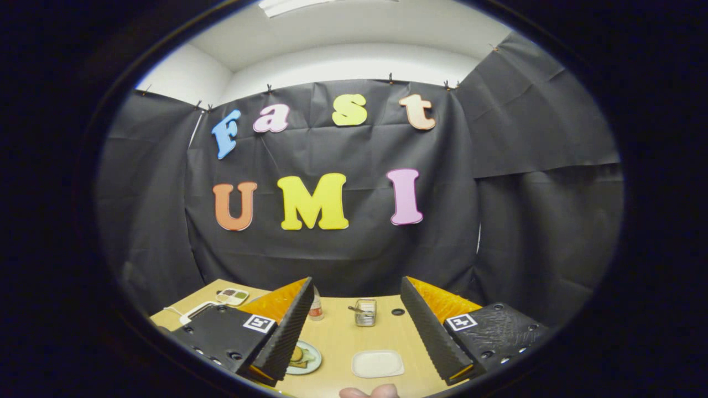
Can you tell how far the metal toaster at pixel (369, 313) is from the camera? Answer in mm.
About 524 millimetres from the camera.
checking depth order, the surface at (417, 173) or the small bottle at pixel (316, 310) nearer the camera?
The small bottle at pixel (316, 310) is the nearer one.
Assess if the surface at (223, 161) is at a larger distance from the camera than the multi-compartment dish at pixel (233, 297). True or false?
True.
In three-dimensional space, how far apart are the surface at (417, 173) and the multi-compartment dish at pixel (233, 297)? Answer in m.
About 1.183 metres apart.
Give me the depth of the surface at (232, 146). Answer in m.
I'd say 0.836 metres.
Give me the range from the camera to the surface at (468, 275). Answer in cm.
Somewhere near 82.5 centimetres.
